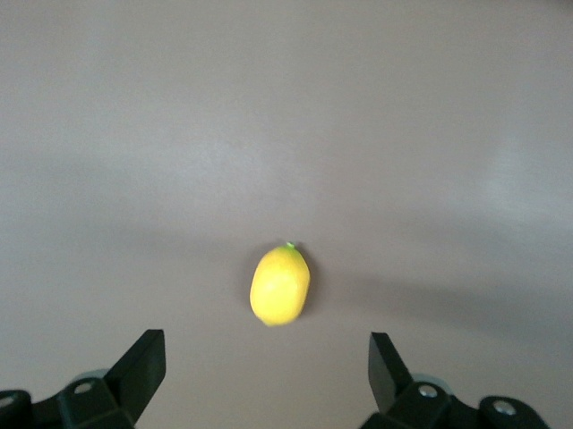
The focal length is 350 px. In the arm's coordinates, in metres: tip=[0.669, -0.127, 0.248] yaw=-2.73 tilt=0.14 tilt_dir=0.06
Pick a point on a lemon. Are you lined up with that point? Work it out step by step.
Lemon: pixel (281, 279)
Where the gripper would land: (305, 270)
Offset right in the picture ≈ -0.024 m
Offset up in the picture ≈ -0.007 m
Picture right, in the arm's axes = (cos(yaw), sin(yaw)) = (cos(-2.73), sin(-2.73)) = (-0.916, -0.400)
Picture up, in the arm's axes = (-sin(yaw), cos(yaw)) = (0.400, -0.916)
Move = offset right × picture right + offset up × picture up = -0.024 × (-0.916, -0.400) + (-0.007) × (0.400, -0.916) = (0.019, 0.016) m
New position = tip + move = (0.669, -0.127) + (0.019, 0.016) = (0.688, -0.111) m
Length of the move = √(0.019² + 0.016²) = 0.025 m
Lined up (within 0.02 m)? 0.025 ≥ 0.02, so no
